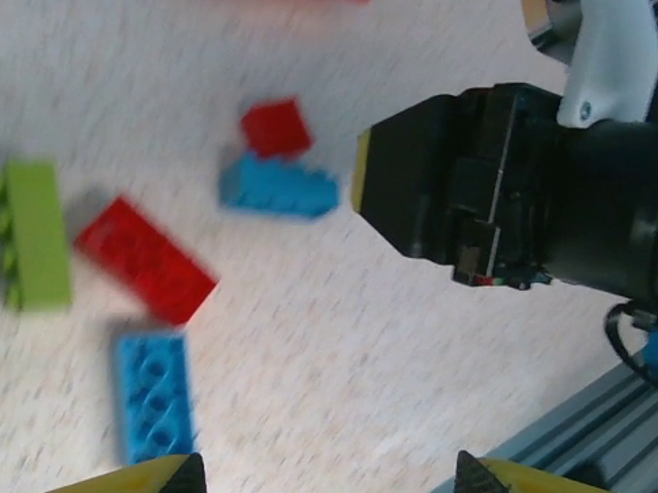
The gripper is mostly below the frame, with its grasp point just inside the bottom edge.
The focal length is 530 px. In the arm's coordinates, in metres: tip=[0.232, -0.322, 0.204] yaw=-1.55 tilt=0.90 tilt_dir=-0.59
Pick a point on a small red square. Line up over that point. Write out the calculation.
Small red square: pixel (276, 126)
Going straight down, the gripper lands at: (94, 435)
Error right in the picture ≈ 0.078 m
Error up in the picture ≈ 0.171 m
Picture right, in the arm's axes = (cos(yaw), sin(yaw)) = (cos(-1.55), sin(-1.55)) = (0.021, -1.000)
Picture up, in the arm's axes = (-sin(yaw), cos(yaw)) = (1.000, 0.021)
Move = error right × picture right + error up × picture up = 0.078 × (0.021, -1.000) + 0.171 × (1.000, 0.021) = (0.173, -0.074) m
New position = tip + move = (0.232, -0.322) + (0.173, -0.074) = (0.405, -0.396) m
Length of the move = √(0.173² + (-0.074)²) = 0.188 m
Lined up before the move (within 0.02 m)? 0.188 ≥ 0.02, so no
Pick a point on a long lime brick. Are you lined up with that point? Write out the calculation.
Long lime brick: pixel (31, 231)
Going straight down, the gripper lands at: (94, 435)
Error right in the picture ≈ -0.039 m
Error up in the picture ≈ 0.084 m
Picture right, in the arm's axes = (cos(yaw), sin(yaw)) = (cos(-1.55), sin(-1.55)) = (0.021, -1.000)
Picture up, in the arm's axes = (-sin(yaw), cos(yaw)) = (1.000, 0.021)
Move = error right × picture right + error up × picture up = -0.039 × (0.021, -1.000) + 0.084 × (1.000, 0.021) = (0.083, 0.041) m
New position = tip + move = (0.232, -0.322) + (0.083, 0.041) = (0.315, -0.281) m
Length of the move = √(0.083² + 0.041²) = 0.093 m
Lined up (within 0.02 m)? 0.093 ≥ 0.02, so no
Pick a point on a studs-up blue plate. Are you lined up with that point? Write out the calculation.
Studs-up blue plate: pixel (154, 394)
Going straight down, the gripper lands at: (94, 435)
Error right in the picture ≈ 0.020 m
Error up in the picture ≈ 0.019 m
Picture right, in the arm's axes = (cos(yaw), sin(yaw)) = (cos(-1.55), sin(-1.55)) = (0.021, -1.000)
Picture up, in the arm's axes = (-sin(yaw), cos(yaw)) = (1.000, 0.021)
Move = error right × picture right + error up × picture up = 0.020 × (0.021, -1.000) + 0.019 × (1.000, 0.021) = (0.019, -0.020) m
New position = tip + move = (0.232, -0.322) + (0.019, -0.020) = (0.251, -0.342) m
Length of the move = √(0.019² + (-0.020)²) = 0.028 m
Lined up (within 0.02 m)? 0.028 ≥ 0.02, so no
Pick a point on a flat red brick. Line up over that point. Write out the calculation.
Flat red brick: pixel (144, 258)
Going straight down, the gripper lands at: (94, 435)
Error right in the picture ≈ 0.011 m
Error up in the picture ≈ 0.083 m
Picture right, in the arm's axes = (cos(yaw), sin(yaw)) = (cos(-1.55), sin(-1.55)) = (0.021, -1.000)
Picture up, in the arm's axes = (-sin(yaw), cos(yaw)) = (1.000, 0.021)
Move = error right × picture right + error up × picture up = 0.011 × (0.021, -1.000) + 0.083 × (1.000, 0.021) = (0.083, -0.009) m
New position = tip + move = (0.232, -0.322) + (0.083, -0.009) = (0.315, -0.331) m
Length of the move = √(0.083² + (-0.009)²) = 0.083 m
Lined up before the move (within 0.02 m)? 0.083 ≥ 0.02, so no
